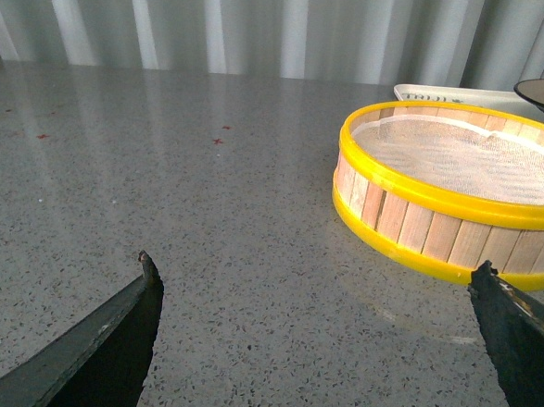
the point at (76, 291) camera depth - 24 centimeters
estimated depth of the point at (101, 401) - 7 centimeters
less depth (the point at (433, 320) vs the point at (393, 50)) - the point at (433, 320)
the point at (221, 244) observed depth - 29 centimeters
estimated depth of the point at (266, 80) - 73 centimeters
d(the point at (101, 401), the point at (393, 50)) - 74 centimeters
